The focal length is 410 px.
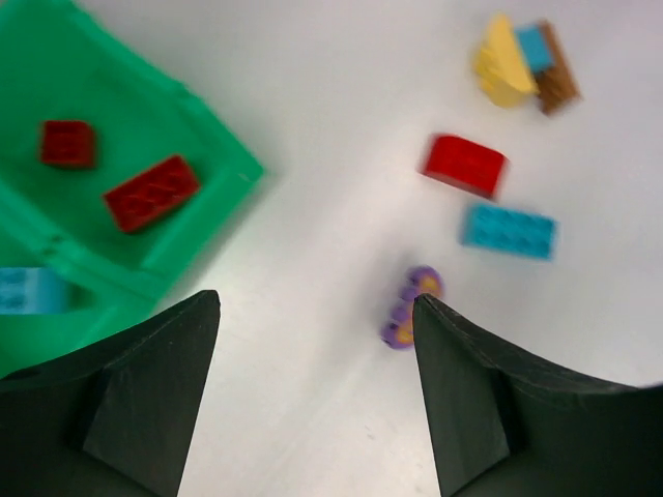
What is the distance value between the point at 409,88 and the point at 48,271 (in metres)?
0.296

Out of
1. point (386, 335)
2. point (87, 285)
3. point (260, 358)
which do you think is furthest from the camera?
point (260, 358)

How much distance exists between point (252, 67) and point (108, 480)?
1.016 feet

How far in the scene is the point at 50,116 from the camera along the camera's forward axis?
0.999ft

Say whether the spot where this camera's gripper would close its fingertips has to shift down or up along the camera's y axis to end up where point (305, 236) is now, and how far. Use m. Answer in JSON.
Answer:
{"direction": "up", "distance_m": 0.031}

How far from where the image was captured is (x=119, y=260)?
10.18 inches

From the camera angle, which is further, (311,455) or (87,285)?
(311,455)

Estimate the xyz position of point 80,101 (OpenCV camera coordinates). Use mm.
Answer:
(-192, -119, 312)

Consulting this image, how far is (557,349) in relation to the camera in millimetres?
310

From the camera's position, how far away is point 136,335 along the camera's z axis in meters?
0.098

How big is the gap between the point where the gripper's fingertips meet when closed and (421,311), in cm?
4.0

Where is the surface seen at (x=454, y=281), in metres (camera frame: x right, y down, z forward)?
(0.098, 0.020, 0.312)

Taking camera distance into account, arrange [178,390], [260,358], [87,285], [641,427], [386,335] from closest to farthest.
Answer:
1. [641,427]
2. [178,390]
3. [87,285]
4. [386,335]
5. [260,358]

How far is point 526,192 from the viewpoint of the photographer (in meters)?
0.317

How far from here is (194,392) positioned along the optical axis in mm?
124

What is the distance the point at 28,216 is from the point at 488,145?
1.049 feet

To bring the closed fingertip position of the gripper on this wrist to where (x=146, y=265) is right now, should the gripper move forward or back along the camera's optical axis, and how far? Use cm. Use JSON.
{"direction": "forward", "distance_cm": 11.3}

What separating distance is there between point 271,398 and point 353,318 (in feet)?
0.283

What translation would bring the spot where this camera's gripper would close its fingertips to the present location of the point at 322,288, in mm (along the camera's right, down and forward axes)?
(2, 9, 161)

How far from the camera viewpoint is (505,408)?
0.071 meters

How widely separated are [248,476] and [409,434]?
126 millimetres

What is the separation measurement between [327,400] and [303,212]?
144 mm

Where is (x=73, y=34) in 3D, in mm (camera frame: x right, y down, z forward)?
(-172, -149, 270)

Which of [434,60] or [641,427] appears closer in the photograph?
[641,427]

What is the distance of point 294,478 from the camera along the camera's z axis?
0.301m

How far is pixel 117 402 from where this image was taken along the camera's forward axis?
80 millimetres

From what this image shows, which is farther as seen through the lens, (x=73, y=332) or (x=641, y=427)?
(x=73, y=332)
